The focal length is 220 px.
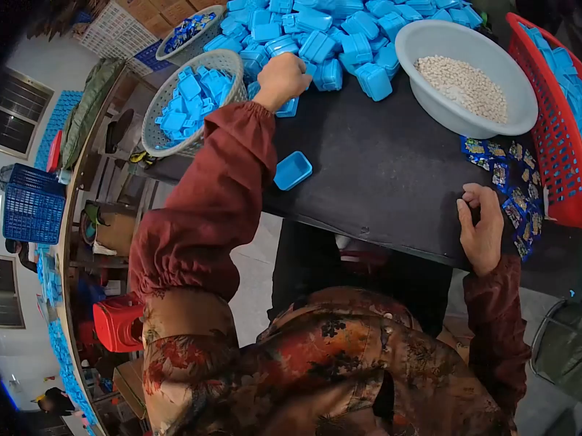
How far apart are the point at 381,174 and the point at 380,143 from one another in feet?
0.171

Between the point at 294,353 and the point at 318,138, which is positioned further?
the point at 318,138

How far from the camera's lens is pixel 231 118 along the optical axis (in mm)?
229

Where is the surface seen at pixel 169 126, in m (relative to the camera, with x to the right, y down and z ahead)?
(-0.235, -0.174, 0.355)

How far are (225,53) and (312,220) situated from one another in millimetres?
335

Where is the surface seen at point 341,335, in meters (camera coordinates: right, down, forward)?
(0.054, 0.132, 0.220)

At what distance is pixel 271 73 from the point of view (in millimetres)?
261

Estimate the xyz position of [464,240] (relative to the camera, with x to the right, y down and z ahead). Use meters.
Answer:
(0.222, 0.027, 0.222)

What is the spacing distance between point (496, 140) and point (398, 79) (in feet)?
0.679

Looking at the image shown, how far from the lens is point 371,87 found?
286 millimetres

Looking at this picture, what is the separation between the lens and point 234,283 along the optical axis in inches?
9.56

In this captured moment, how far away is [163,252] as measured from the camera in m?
0.185

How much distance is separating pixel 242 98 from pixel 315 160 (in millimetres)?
162

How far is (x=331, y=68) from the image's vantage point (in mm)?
314

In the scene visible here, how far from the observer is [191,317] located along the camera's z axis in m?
0.165

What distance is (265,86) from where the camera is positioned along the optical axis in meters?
0.263

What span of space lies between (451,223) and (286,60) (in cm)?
32.6

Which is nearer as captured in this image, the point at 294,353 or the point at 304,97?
the point at 294,353

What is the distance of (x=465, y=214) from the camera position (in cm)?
22.5

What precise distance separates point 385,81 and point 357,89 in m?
0.062
